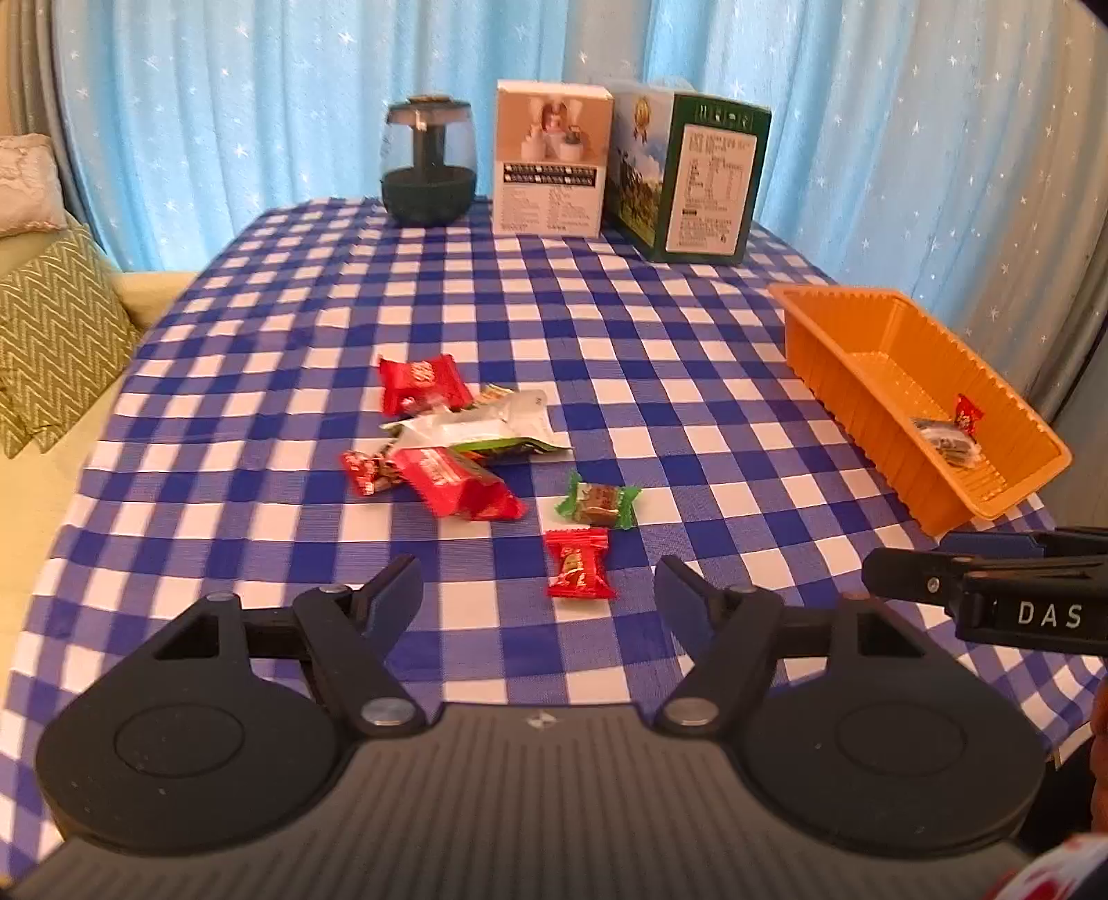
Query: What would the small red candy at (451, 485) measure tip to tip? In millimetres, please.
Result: About 71 millimetres
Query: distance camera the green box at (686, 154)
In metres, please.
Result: About 0.466 metres
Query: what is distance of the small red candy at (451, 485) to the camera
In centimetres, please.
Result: About 24.8 centimetres
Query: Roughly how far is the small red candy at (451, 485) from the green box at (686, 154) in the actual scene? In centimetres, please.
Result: About 43.2 centimetres
